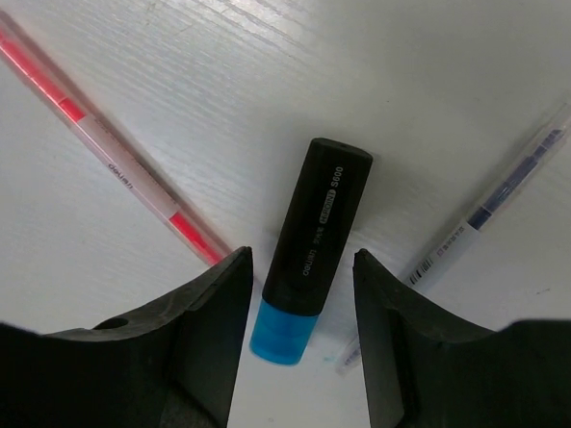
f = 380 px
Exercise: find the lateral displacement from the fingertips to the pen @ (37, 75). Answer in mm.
Left by 96 mm.
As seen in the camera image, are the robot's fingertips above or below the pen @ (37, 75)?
Below.
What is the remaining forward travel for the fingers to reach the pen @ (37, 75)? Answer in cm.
About 4.2 cm.
